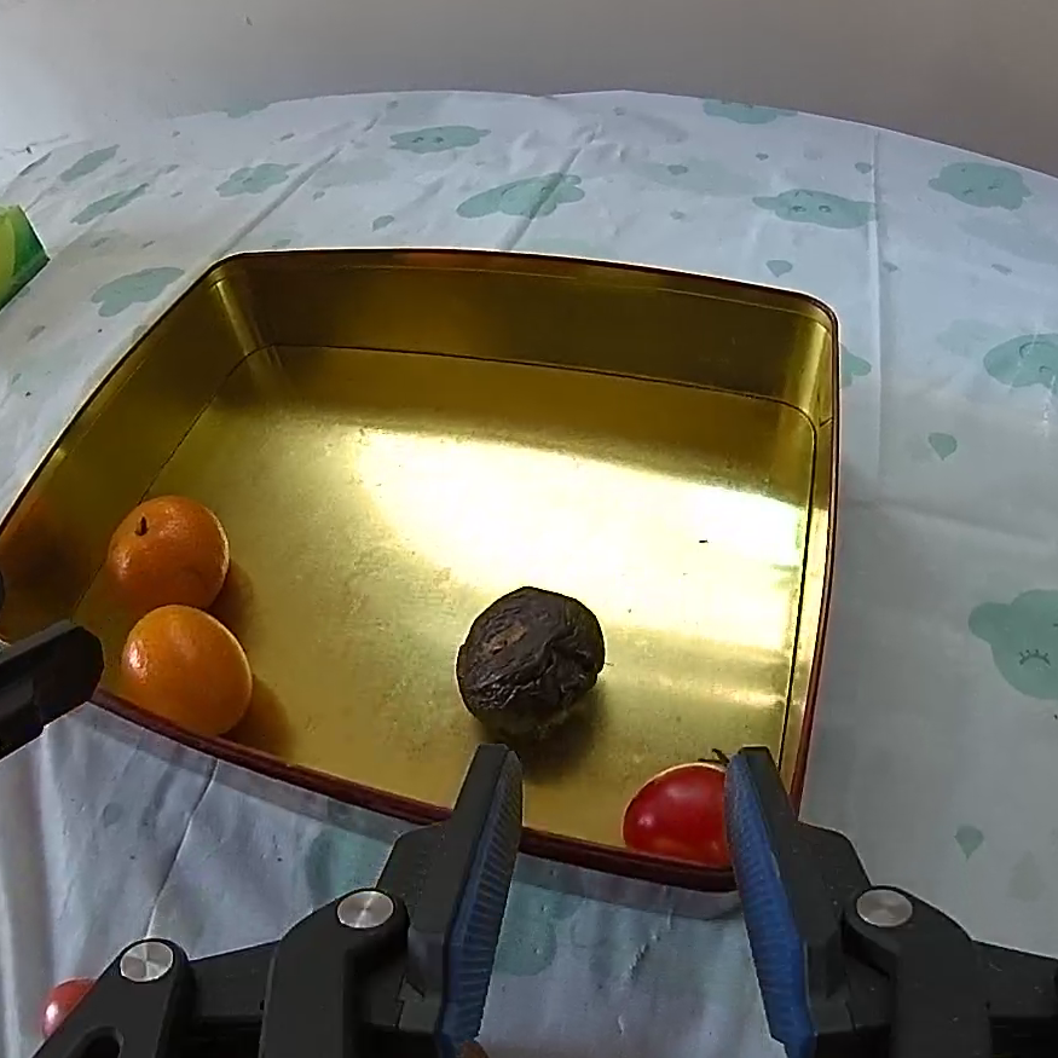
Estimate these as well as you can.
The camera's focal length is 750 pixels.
1. Please work out how wide the dark wrinkled fruit at pixel (535,649) is.
A: 18 millimetres
B: 77 millimetres
C: 37 millimetres
D: 9 millimetres
C
2. In the actual world, the orange at pixel (185,671) is how far from the dark wrinkled fruit at pixel (535,649)?
A: 94 millimetres
B: 173 millimetres
A
